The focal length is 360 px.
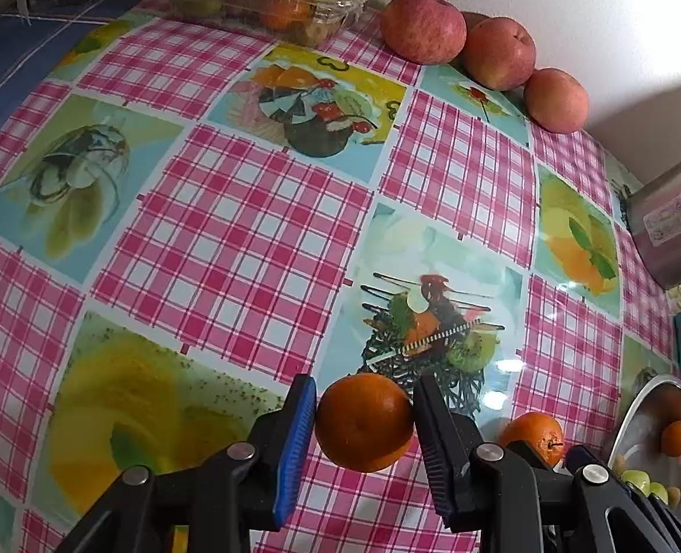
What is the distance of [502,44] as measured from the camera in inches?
10.24

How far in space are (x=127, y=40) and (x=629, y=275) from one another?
0.51 meters

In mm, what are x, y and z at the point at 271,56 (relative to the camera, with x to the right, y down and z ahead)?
(-57, -174, 242)

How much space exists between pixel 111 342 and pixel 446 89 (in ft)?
1.05

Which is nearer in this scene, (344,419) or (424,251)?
(344,419)

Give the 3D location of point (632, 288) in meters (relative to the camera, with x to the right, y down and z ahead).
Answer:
(0.288, 0.009, 0.268)

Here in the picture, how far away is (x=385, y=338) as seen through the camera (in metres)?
0.19

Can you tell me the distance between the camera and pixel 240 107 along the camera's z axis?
215 millimetres

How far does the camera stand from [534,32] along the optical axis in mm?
277

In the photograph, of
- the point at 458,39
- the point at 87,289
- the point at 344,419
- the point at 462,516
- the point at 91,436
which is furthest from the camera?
the point at 458,39

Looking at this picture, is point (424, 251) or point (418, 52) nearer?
point (424, 251)

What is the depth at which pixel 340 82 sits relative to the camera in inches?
9.75

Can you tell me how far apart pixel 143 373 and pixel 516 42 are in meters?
0.39

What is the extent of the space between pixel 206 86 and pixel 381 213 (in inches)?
6.04

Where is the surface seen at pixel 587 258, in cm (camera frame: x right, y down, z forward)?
(21.3, -1.8, 25.7)

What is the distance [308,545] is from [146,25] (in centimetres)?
39.9

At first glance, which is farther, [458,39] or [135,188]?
[458,39]

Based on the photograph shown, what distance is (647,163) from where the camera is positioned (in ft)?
1.10

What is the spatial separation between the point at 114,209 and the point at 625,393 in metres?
0.40

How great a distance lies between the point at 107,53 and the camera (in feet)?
0.68

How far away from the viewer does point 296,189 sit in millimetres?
205

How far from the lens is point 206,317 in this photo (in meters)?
0.17

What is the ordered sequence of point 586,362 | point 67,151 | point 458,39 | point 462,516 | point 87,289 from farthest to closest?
point 458,39
point 586,362
point 67,151
point 87,289
point 462,516
